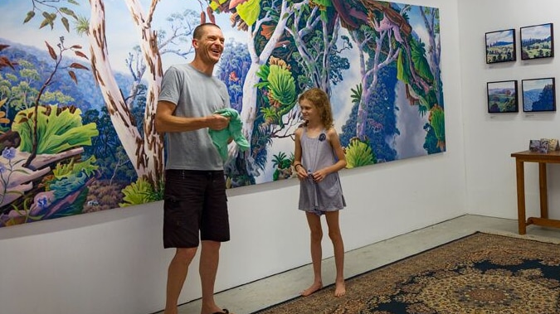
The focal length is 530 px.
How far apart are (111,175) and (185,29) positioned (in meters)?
1.05

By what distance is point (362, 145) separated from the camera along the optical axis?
458cm

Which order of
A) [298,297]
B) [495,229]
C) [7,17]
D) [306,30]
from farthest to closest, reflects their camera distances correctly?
[495,229] > [306,30] > [298,297] > [7,17]

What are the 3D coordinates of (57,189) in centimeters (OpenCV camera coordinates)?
(-122, 18, 297)

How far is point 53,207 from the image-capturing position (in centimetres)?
296

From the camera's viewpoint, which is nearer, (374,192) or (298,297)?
(298,297)

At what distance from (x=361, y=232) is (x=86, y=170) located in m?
2.49

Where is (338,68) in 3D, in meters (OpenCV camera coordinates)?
(0.49, -0.74, 4.39)

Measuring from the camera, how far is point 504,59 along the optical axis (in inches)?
206

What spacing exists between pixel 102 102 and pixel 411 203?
3.16m

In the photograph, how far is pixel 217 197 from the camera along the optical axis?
3.14m

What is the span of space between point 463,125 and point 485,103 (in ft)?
1.13

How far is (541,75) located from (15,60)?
4485 millimetres

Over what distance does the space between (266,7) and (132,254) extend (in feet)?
6.42

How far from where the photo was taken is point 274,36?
391cm

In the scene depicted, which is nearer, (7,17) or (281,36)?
(7,17)

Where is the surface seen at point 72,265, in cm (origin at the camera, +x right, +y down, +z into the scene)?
(-117, 61, 305)

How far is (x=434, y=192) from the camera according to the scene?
17.7ft

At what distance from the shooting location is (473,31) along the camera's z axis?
18.1 feet

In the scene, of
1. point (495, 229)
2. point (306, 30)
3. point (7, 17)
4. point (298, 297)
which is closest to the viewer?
point (7, 17)

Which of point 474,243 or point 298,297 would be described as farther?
point 474,243

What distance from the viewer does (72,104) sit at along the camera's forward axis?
3005 millimetres

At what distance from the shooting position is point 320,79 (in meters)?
4.25
